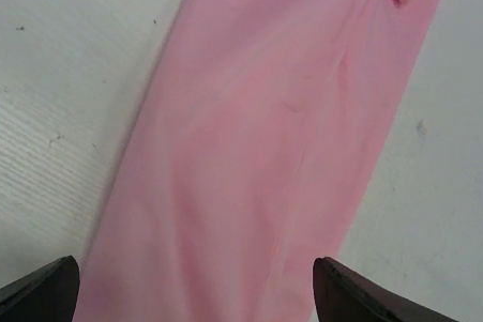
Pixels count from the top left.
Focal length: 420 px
[request] how far do I still have to push forward to be even with the fabric at (288, 59)
Spell it out.
[reply] One hundred ninety-six millimetres.
[request] Give me the side offset to the fabric at (288, 59), measured from the fingertips. Spell it out.
[reply] Right: fifty-seven millimetres.
